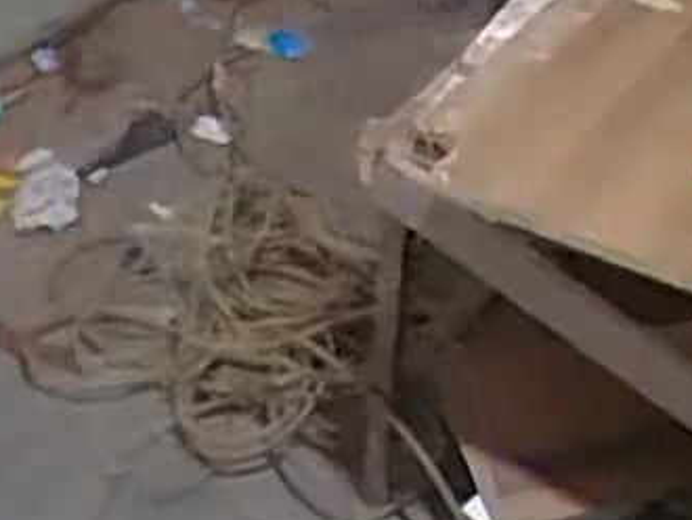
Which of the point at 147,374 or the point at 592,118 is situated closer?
the point at 592,118

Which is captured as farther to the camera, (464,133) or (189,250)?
(189,250)

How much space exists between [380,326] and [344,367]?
73 millimetres

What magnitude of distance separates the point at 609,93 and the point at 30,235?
46.63 inches

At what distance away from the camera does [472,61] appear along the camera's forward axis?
4.471 ft

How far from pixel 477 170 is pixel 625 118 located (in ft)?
0.66

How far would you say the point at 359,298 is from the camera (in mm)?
2125

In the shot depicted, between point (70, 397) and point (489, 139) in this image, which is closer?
point (489, 139)

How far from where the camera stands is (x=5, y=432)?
186.6cm

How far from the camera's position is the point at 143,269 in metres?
2.17

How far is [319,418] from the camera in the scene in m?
1.77

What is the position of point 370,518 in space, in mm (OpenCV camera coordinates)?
(33, 343, 1720)

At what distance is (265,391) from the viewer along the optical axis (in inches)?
72.17

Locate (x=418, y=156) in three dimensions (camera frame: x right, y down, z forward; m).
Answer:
(0.073, -0.104, 1.278)

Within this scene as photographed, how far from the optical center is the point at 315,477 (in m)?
1.78

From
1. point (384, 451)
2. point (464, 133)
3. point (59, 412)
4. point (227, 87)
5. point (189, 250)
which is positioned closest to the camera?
point (464, 133)

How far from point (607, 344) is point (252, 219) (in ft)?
2.98

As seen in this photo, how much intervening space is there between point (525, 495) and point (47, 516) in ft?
2.19

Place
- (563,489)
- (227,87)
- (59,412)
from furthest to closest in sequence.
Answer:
(227,87)
(59,412)
(563,489)

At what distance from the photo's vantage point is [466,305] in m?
1.66

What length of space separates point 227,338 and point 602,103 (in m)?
0.77

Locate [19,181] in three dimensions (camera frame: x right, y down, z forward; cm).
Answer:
(-55.8, -13.7, 223.9)

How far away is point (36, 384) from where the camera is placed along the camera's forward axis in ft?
6.28
